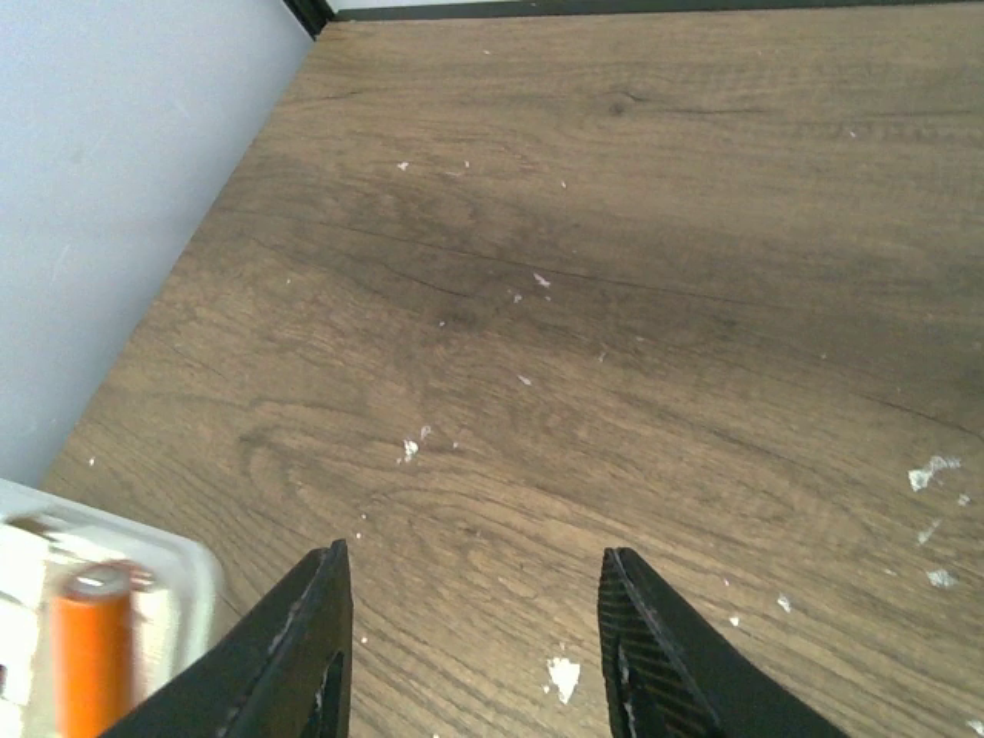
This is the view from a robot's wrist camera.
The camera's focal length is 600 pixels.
lateral correction for the orange battery (centimetres; count right as positive): -6
the orange battery depth estimate (centimetres): 9
